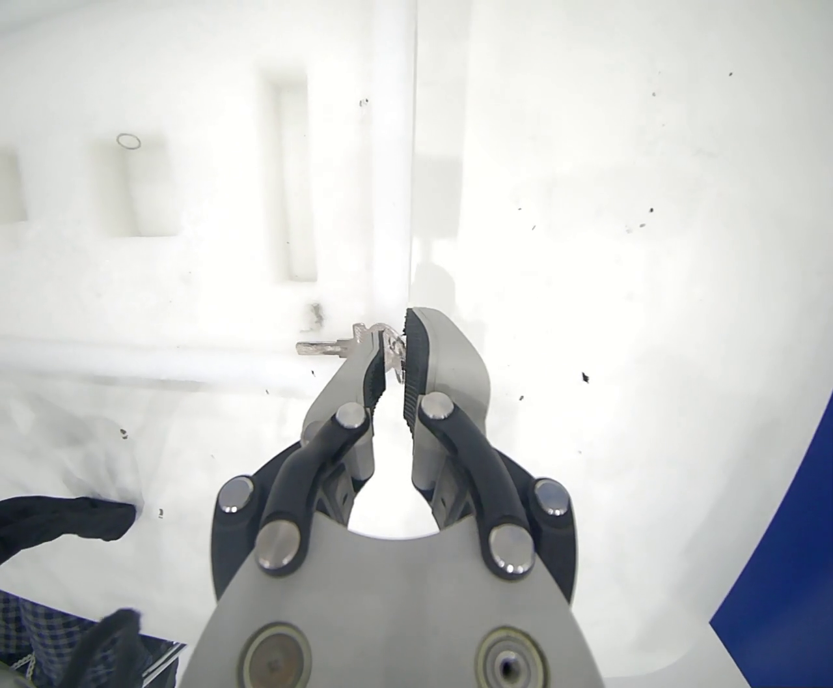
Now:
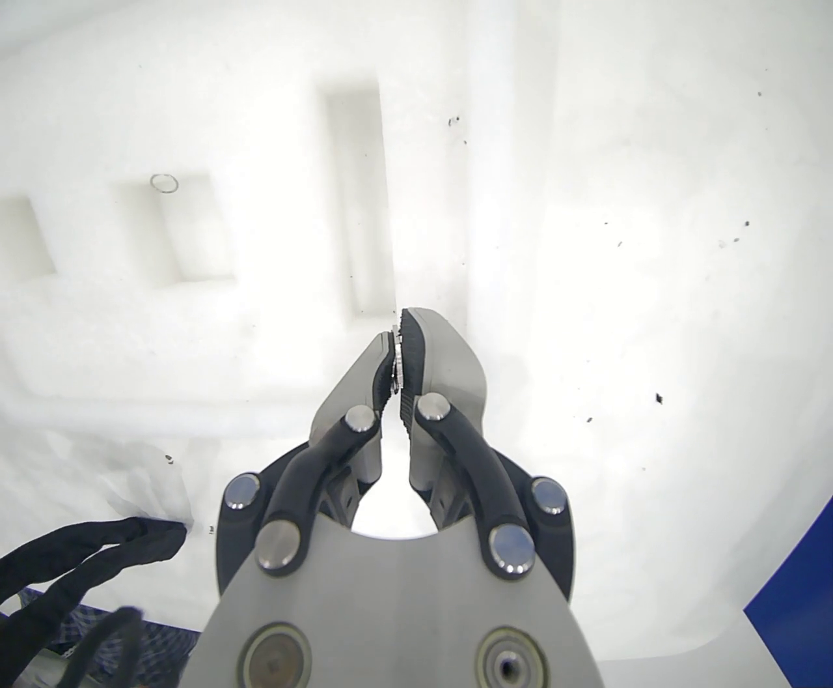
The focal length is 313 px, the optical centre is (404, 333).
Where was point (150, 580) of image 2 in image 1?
[99, 571]
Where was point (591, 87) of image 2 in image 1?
[497, 87]
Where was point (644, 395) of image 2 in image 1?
[571, 376]
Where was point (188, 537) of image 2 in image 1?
[137, 521]
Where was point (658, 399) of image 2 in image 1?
[585, 378]
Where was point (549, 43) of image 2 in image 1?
[459, 50]
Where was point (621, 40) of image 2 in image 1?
[522, 47]
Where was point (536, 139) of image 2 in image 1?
[451, 130]
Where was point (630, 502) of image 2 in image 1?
[572, 489]
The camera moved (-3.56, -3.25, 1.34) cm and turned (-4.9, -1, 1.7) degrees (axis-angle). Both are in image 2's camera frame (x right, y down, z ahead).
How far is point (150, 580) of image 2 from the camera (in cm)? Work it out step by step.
Same point in image 1: (99, 571)
Lens distortion: too large to triangulate
Depth: about 31.2 cm
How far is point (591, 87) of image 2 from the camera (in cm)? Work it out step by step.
Same point in image 1: (497, 87)
Lens distortion: too large to triangulate
Depth: about 12.6 cm
